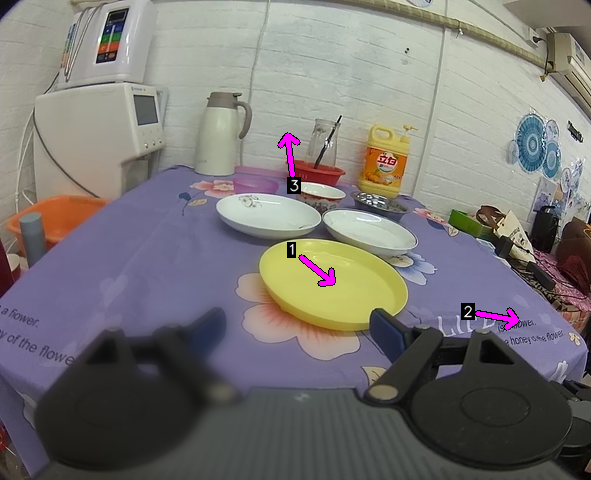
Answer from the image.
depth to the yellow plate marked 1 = 34.6 centimetres
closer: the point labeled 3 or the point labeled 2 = the point labeled 2
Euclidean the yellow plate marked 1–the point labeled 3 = 69.6 centimetres
